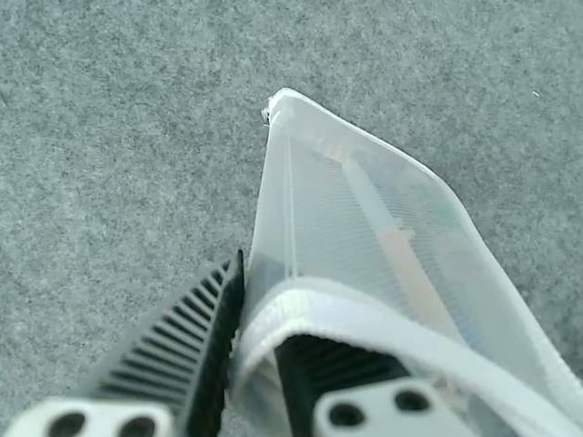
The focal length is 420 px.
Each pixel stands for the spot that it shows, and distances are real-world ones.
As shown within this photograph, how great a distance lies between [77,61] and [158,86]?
0.173ft

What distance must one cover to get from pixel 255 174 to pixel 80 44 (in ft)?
0.457

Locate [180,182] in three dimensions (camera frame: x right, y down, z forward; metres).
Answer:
(-0.072, -0.023, 0.274)

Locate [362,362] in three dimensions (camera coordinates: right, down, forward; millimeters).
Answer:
(15, 30, 88)

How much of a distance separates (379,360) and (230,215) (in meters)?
0.201

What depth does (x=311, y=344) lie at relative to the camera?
0.095 meters

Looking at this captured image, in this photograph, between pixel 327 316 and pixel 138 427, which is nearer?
pixel 138 427

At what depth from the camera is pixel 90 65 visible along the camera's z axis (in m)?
0.271

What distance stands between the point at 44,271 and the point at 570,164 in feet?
1.221

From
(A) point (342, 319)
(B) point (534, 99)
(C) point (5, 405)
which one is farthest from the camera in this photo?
(B) point (534, 99)

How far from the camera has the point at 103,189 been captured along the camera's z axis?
26.8cm

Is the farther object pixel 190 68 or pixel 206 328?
pixel 190 68

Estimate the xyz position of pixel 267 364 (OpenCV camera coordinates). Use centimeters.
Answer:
(-0.6, 3.6, 10.2)

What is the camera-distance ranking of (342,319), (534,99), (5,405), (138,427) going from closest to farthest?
1. (138,427)
2. (342,319)
3. (5,405)
4. (534,99)

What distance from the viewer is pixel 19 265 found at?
10.13 inches

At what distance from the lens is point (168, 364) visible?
0.087 meters

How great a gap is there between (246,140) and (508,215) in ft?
0.636

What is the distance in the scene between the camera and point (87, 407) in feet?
0.236

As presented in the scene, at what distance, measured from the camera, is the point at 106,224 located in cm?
26.7

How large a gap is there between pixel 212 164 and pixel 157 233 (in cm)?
5.8

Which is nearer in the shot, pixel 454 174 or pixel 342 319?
pixel 342 319

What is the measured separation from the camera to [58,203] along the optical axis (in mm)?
263

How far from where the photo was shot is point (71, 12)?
27.1 cm
